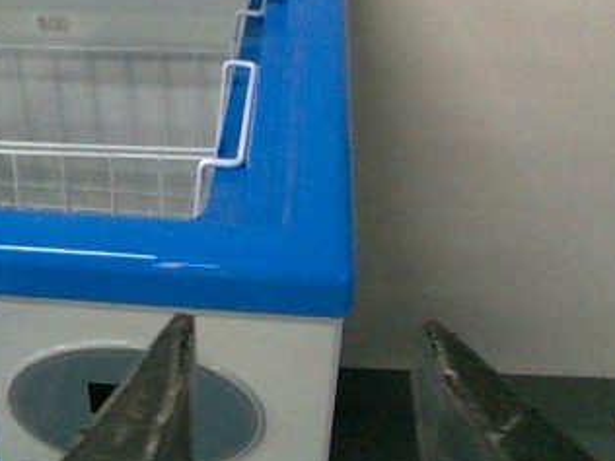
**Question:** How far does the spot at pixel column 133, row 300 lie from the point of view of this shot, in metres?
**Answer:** roughly 0.304 m

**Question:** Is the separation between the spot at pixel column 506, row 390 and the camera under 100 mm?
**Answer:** yes

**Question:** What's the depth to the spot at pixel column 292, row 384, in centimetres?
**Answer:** roughly 32.9 cm

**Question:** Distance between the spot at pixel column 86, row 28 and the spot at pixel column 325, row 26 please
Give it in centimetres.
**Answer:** roughly 42.8 cm

